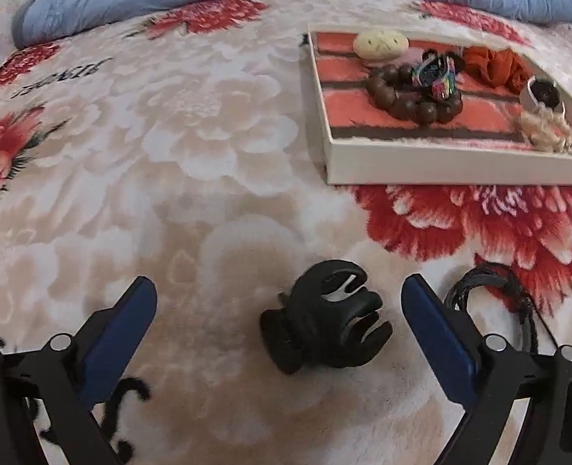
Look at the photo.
> Camera distance of the spot at column 214, row 142?
22.2cm or so.
> what is distance of the spot at column 80, row 347 to the camera
Close to 6.7cm.
> i need the depth for the spot at column 97, row 90
It's roughly 30.4cm from the lens.
> I need the actual distance from the spot at column 358, row 24 to the spot at column 80, row 347, not the on-screen one.
Just about 50.5cm.
